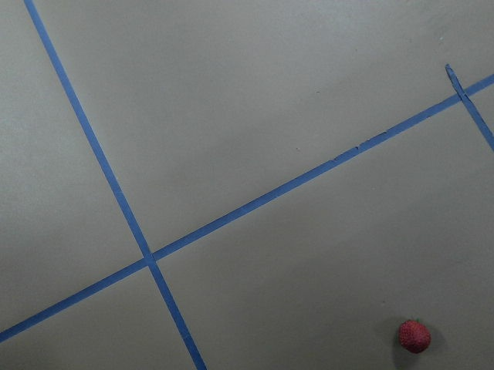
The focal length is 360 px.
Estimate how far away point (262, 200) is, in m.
0.41
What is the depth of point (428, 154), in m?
0.40
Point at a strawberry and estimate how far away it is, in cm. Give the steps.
Position in the image: (414, 334)
Opposite edges: (406, 348), (422, 324)
Span in pixels = sqrt((422 - 406)^2 + (348 - 324)^2) = 29 px
Real span ≈ 2.9 cm
Distance = focal length * real span / span in pixels = 360 * 2.9 / 29 = 36.0 cm
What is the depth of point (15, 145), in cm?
42.7
